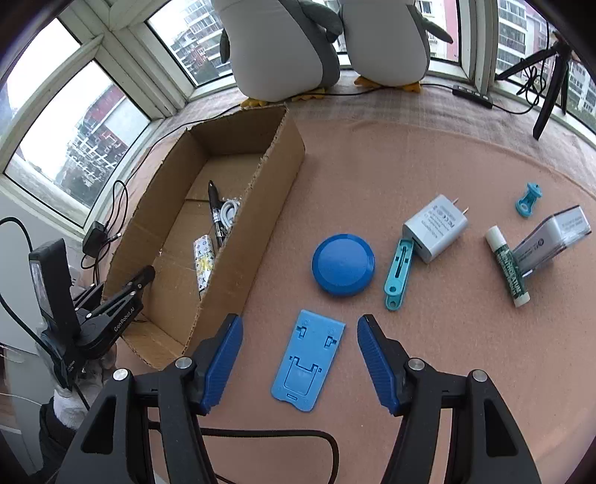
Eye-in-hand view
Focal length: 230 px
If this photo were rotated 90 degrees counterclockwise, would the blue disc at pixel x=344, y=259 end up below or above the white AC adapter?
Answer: Below.
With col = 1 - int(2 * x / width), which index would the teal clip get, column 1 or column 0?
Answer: Column 0.
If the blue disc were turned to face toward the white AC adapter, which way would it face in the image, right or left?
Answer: Right.
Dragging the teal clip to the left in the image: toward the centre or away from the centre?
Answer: Toward the centre.
